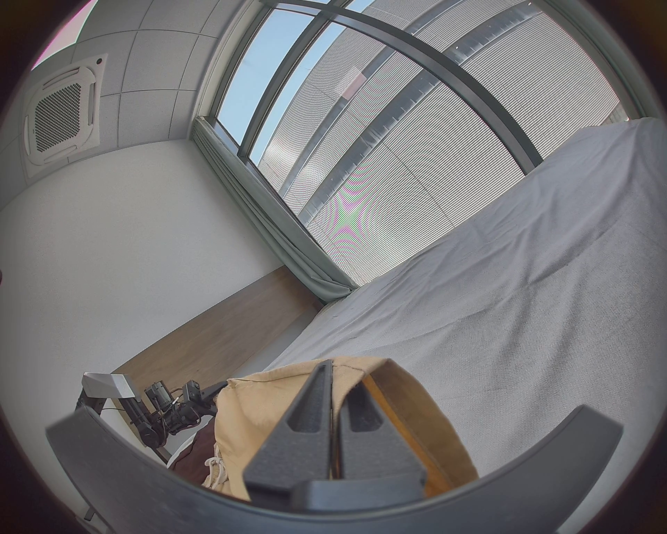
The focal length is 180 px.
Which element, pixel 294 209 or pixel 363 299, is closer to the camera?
pixel 363 299

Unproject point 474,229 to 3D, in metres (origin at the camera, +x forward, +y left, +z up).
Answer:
(0.544, -0.515, 0.136)

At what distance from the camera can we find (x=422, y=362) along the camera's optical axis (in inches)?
9.93

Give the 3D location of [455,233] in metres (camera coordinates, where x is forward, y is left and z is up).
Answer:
(0.675, -0.527, 0.143)

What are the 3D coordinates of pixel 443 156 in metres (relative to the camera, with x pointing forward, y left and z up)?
(0.765, -0.586, 0.585)

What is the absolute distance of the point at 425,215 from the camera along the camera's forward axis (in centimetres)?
92.6

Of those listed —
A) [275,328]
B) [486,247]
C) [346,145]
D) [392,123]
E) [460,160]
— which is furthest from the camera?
[275,328]

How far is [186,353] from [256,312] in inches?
19.44

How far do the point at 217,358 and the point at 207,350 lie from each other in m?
0.069

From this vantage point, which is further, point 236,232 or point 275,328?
point 236,232

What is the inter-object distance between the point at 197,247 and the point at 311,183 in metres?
0.948

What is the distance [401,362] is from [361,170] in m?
1.047

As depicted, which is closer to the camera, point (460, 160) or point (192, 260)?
point (460, 160)

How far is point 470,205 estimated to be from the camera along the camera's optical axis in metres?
0.782

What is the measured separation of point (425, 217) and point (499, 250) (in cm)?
66.3

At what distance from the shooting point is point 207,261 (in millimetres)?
1113

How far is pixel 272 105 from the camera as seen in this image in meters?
1.148

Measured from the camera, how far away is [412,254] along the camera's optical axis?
3.410ft

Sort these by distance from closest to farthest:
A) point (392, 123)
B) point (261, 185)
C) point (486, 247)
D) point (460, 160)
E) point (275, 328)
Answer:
point (486, 247) → point (460, 160) → point (392, 123) → point (275, 328) → point (261, 185)

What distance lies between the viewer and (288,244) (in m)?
1.311

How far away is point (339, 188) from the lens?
1.119 meters

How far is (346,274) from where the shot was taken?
127.7 centimetres

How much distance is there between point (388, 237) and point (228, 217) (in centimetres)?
131.5
